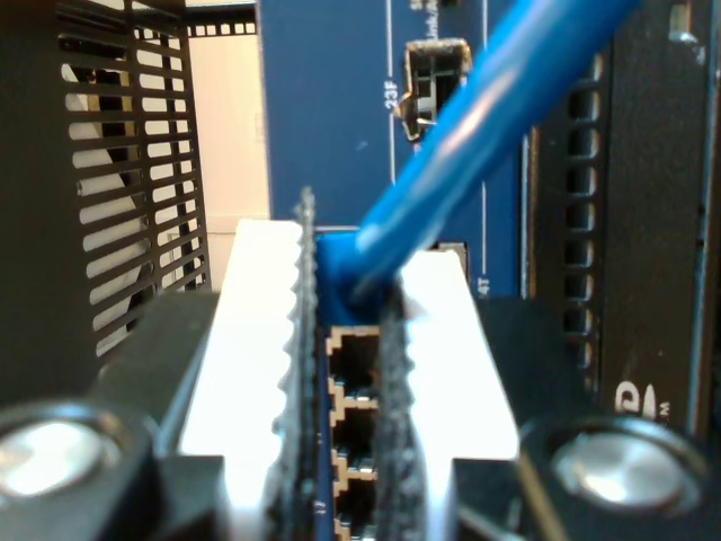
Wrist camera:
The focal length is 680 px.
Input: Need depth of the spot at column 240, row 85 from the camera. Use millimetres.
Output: About 2538 millimetres
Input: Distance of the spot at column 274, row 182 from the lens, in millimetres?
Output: About 129 millimetres
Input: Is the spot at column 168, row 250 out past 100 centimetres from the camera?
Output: No
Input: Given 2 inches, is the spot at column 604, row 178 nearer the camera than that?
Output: No
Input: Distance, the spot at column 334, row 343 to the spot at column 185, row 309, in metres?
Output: About 0.048 metres
